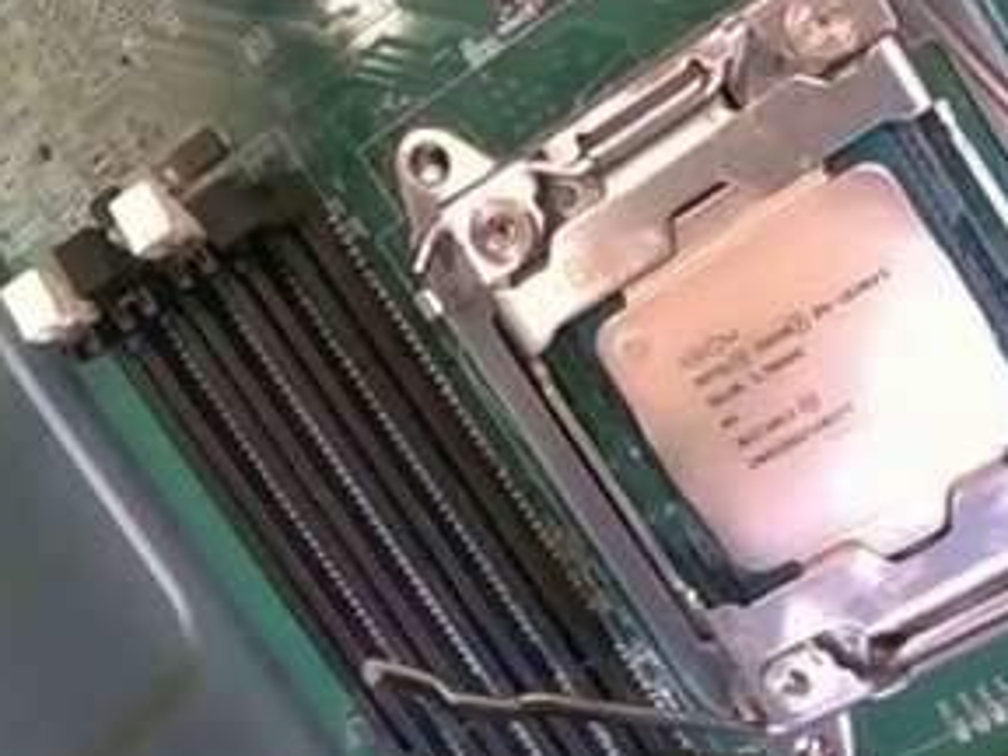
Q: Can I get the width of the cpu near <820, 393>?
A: 1.7 in
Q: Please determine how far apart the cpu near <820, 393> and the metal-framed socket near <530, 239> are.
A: 1.6 in
